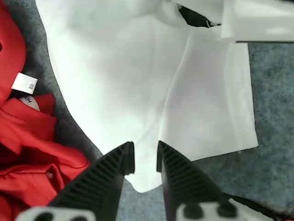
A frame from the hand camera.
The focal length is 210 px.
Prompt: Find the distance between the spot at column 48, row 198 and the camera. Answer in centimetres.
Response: 19.0 cm

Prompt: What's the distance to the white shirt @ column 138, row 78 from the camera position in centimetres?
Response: 18.8 cm

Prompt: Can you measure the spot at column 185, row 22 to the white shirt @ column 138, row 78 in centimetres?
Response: 6.1 cm

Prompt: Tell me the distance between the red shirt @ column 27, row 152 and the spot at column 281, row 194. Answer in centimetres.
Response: 24.6 cm

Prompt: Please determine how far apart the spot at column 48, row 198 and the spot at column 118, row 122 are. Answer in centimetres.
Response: 9.3 cm

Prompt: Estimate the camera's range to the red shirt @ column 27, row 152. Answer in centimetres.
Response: 19.5 cm

